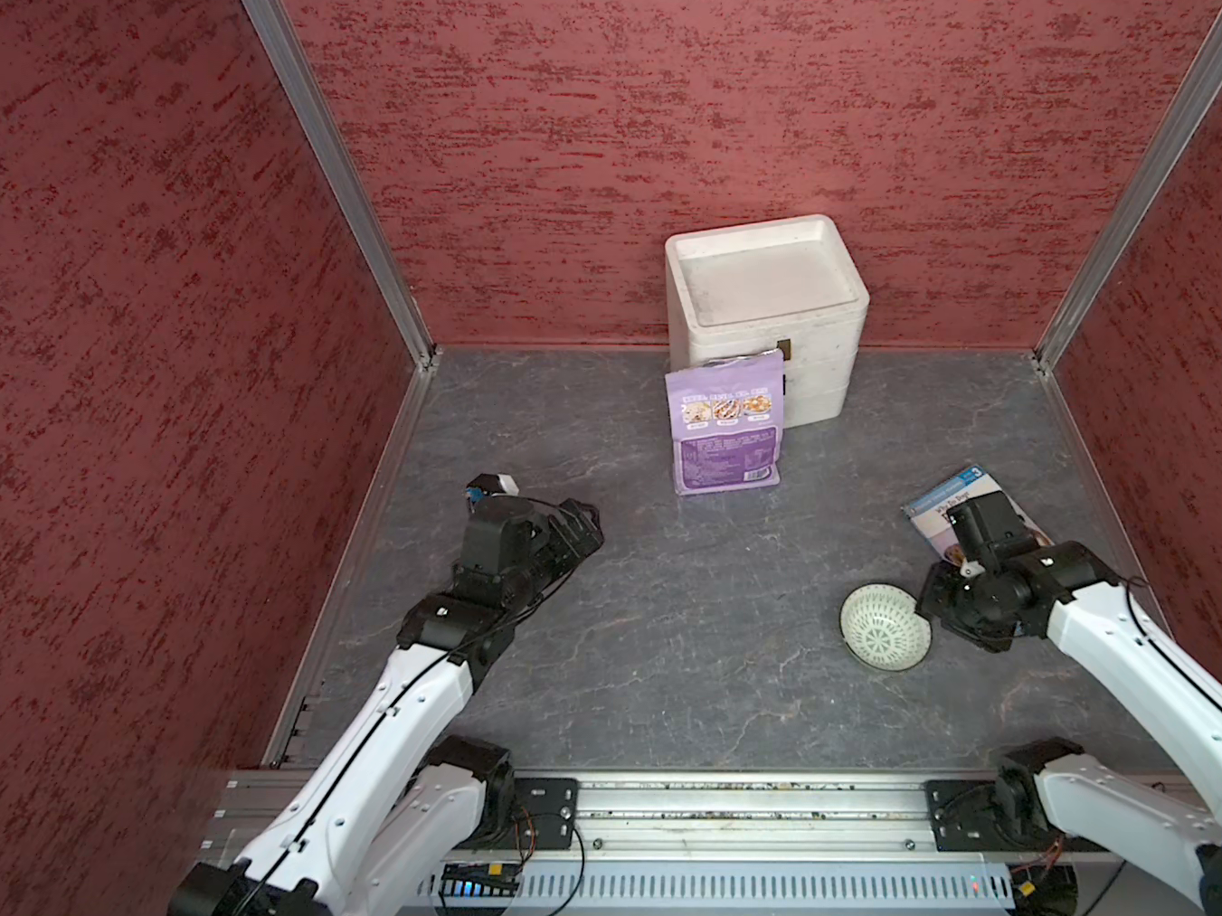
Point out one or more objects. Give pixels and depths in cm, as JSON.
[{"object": "white three-drawer foam cabinet", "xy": [800, 289], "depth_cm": 98.9}]
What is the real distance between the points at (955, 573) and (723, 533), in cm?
35.3
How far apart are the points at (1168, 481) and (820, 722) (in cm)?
61.9
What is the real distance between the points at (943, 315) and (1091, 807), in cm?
82.1
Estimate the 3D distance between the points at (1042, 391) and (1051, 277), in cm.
20.9
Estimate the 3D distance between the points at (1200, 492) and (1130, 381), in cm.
21.4
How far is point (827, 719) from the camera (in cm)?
82.7
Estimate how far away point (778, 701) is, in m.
0.841
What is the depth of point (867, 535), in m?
0.995
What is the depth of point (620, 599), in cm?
92.3
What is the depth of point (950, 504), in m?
1.010
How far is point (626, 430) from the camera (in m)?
1.119
